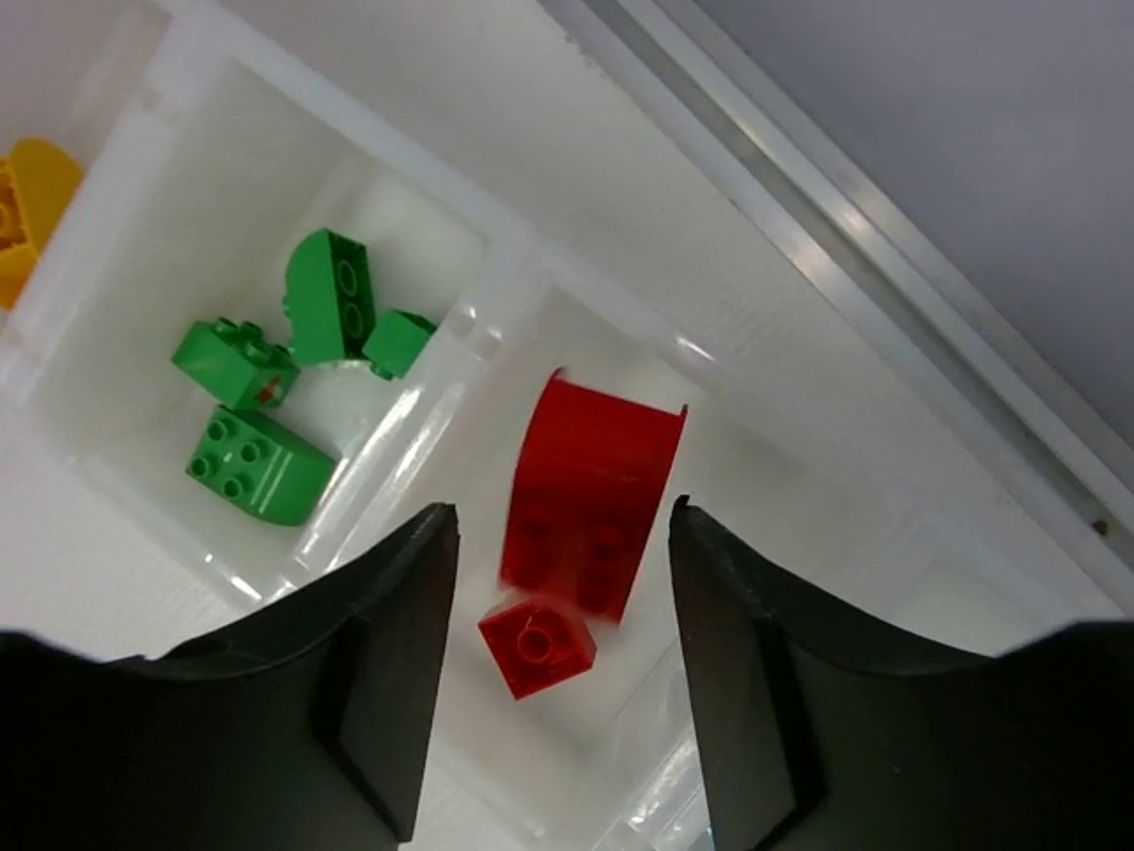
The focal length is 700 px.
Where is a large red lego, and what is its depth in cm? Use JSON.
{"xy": [596, 456], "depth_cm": 14.7}
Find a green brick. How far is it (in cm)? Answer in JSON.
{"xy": [257, 465], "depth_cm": 26.5}
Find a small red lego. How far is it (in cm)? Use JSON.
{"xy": [541, 642], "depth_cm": 24.9}
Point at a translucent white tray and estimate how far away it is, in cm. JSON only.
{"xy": [222, 151], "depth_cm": 22.0}
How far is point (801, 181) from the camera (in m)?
0.260
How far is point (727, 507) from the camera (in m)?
0.258
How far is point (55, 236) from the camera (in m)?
0.215
